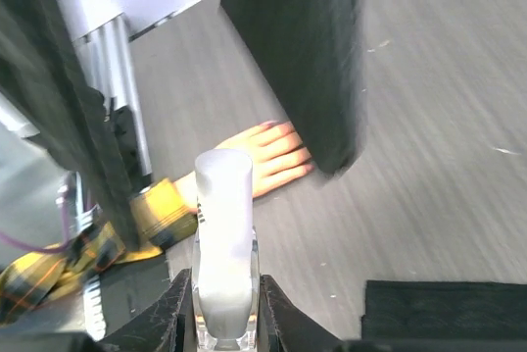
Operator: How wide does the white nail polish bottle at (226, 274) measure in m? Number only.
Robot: 0.019
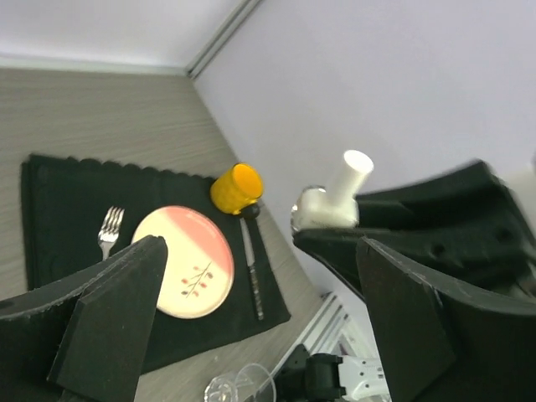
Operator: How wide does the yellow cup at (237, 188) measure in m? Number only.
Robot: 0.117
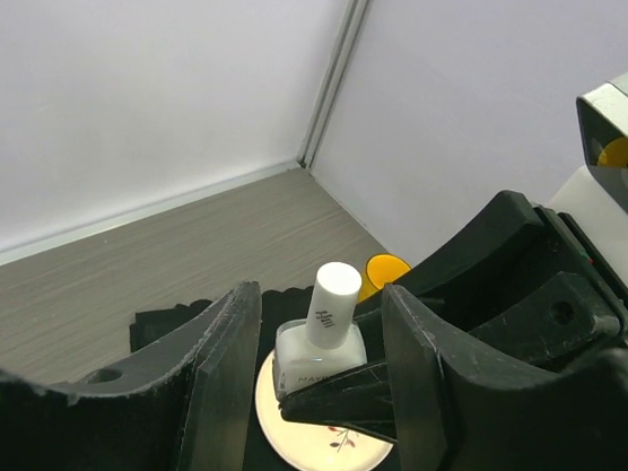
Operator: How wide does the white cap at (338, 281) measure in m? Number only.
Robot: 0.015
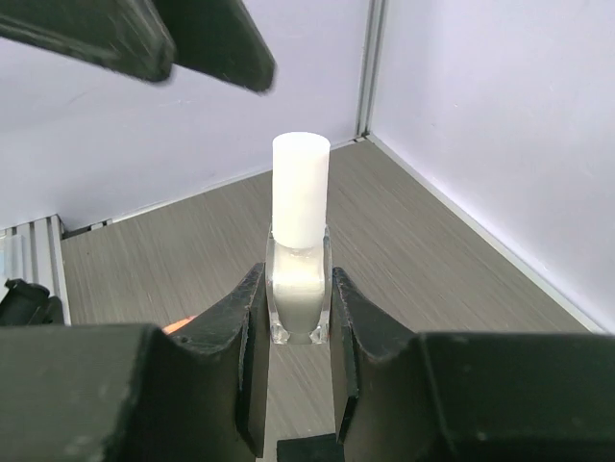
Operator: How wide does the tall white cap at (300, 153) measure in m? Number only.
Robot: 0.015
